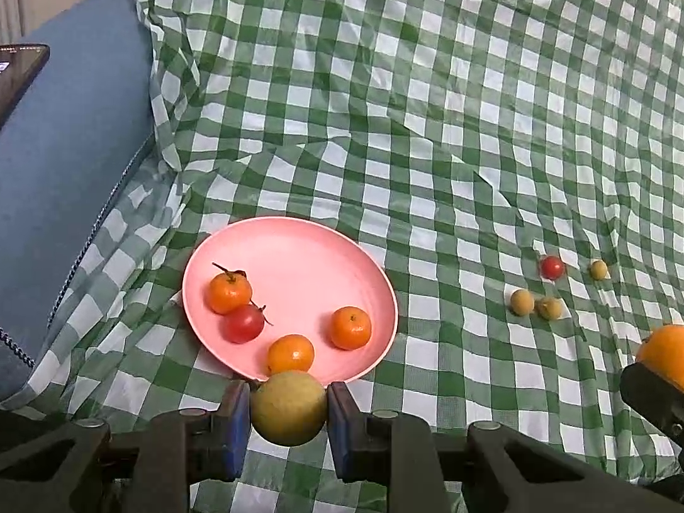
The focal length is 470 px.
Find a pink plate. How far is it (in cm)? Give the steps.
Location: (308, 271)
Opposite edges: (181, 291), (397, 308)
Apparent size = √((397 - 181)² + (308 - 291)²) = 217 px
Physical size ≈ 19.9 cm
Distance from the camera = focal length × physical size / apparent size = 470 × 19.9 / 217 = 43.1 cm
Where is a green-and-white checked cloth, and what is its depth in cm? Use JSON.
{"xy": [413, 61], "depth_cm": 64.1}
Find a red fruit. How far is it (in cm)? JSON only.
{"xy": [552, 269], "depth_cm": 52.8}
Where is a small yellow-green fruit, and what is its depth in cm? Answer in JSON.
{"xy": [290, 402], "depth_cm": 13.1}
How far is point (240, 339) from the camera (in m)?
0.392
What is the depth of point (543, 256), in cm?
56.0
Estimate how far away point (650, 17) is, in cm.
56.5
